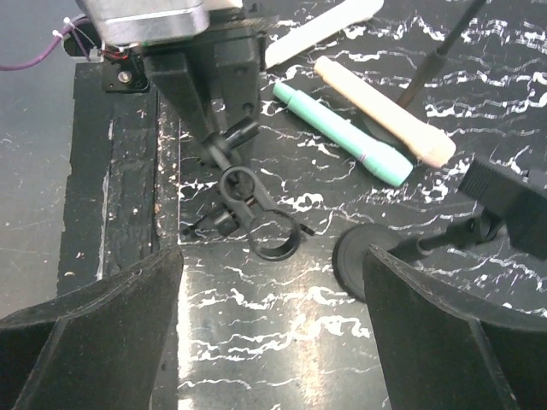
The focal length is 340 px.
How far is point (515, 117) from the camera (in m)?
0.542
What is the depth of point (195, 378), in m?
0.407
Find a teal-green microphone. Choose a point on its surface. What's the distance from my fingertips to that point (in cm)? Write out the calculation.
Where the fingertips would meet: pixel (270, 253), depth ~ 14.9 cm
Teal-green microphone: pixel (380, 158), depth ~ 46.3 cm
Forward = object depth - fingertip depth = 46.3 - 14.9 = 31.4 cm
Right of the fingertips ~ 14.9 cm
Down from the fingertips ~ -8.9 cm
Distance = sqrt(forward**2 + right**2 + down**2) = sqrt(31.4**2 + 14.9**2 + (-8.9)**2) = 35.9 cm
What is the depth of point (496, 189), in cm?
21.3
